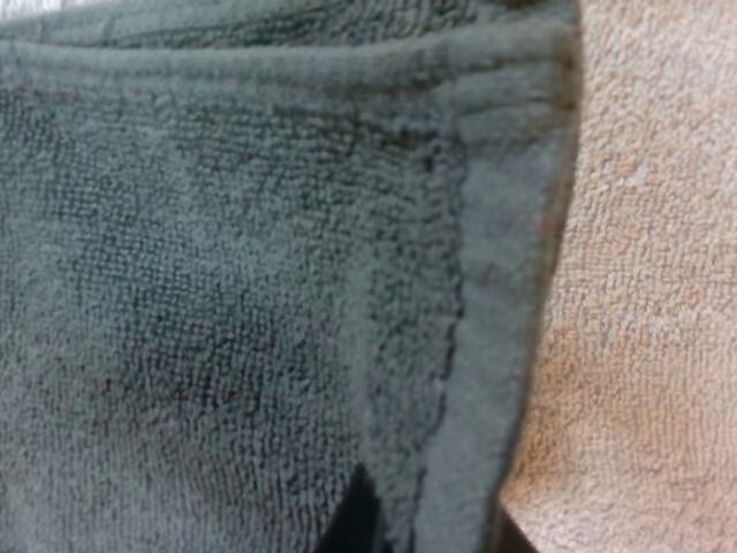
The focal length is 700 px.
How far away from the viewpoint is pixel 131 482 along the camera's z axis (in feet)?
0.583

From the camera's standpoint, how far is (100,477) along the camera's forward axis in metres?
0.179

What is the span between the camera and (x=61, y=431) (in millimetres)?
179
